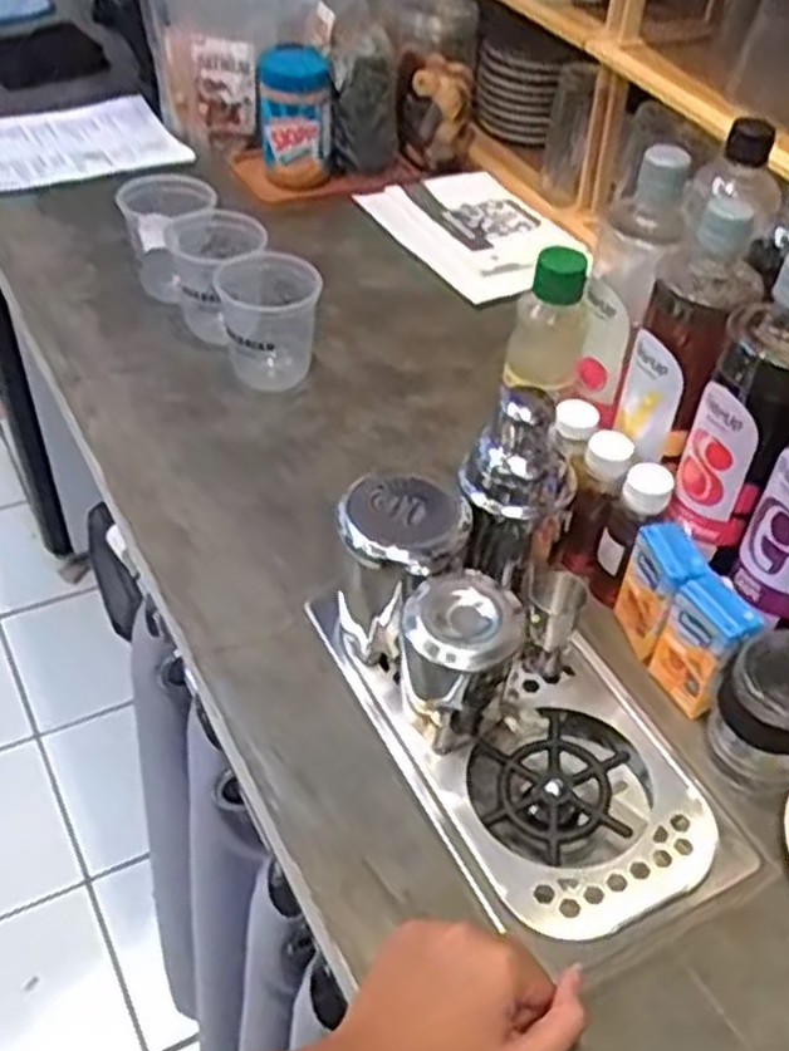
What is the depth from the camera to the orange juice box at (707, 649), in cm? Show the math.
Opposite edges: (733, 590), (663, 691)
Physical size parallel to the image plane ≈ 8.1 cm
Apparent size = sqrt((733 - 663)^2 + (691 - 590)^2) = 123 px
Focal length ≈ 990 px
Distance from the camera = focal length * physical size / apparent size = 990 * 8.1 / 123 = 65.2 cm
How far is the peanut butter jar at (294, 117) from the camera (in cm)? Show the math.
Opposite edges: (294, 43), (294, 190)
Physical size parallel to the image plane ≈ 15.6 cm
Apparent size = 190 - 43 = 147 px
Distance from the camera = focal length * physical size / apparent size = 990 * 15.6 / 147 = 105.1 cm
